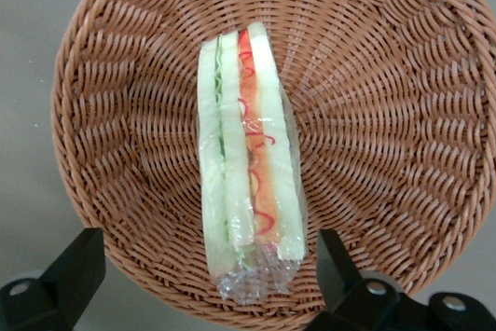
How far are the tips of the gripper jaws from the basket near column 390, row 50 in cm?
17.9
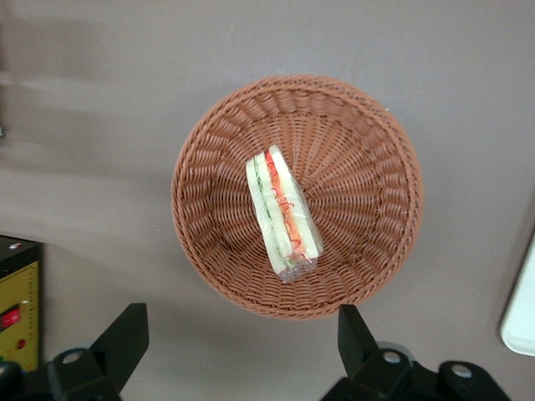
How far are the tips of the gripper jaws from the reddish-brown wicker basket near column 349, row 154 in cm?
28.6
